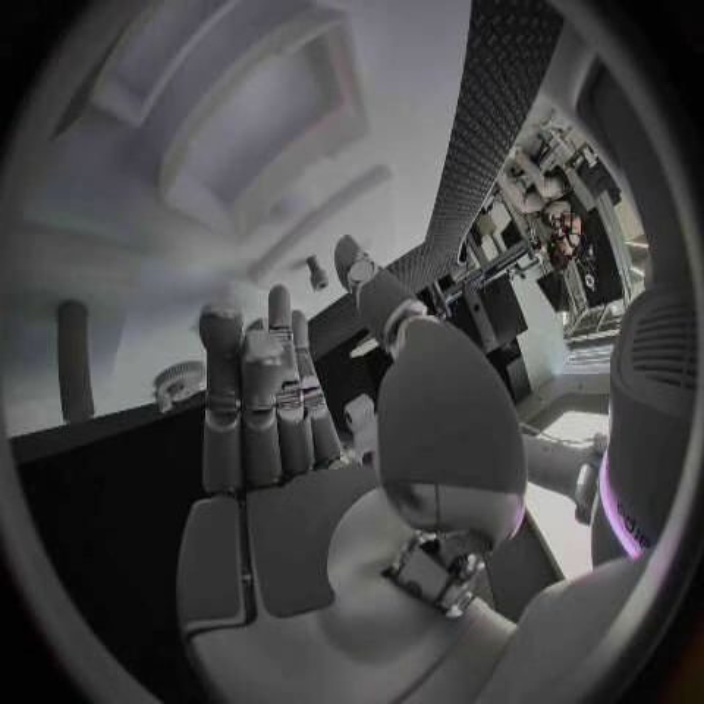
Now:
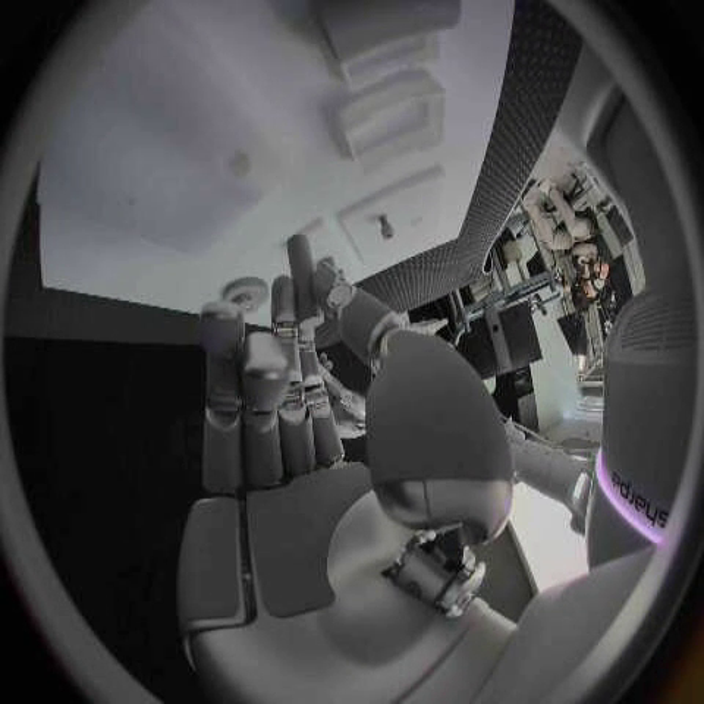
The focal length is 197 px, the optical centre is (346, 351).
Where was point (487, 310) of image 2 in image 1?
[466, 290]
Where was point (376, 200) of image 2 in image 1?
[294, 244]
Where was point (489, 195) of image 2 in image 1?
[459, 186]
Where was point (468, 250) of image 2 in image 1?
[440, 246]
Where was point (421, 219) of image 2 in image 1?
[371, 239]
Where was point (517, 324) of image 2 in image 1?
[498, 299]
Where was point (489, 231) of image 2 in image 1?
[462, 223]
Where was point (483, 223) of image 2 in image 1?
[454, 218]
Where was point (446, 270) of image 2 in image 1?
[417, 272]
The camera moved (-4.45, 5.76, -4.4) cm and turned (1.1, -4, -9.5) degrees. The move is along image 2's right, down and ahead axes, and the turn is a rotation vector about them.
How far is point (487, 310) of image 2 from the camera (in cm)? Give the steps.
Same point in image 1: (466, 290)
Lens distortion: too large to triangulate
Depth ≈ 101.8 cm
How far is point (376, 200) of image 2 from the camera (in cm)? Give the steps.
Same point in image 1: (294, 244)
Lens distortion: too large to triangulate
Depth ≈ 16.6 cm
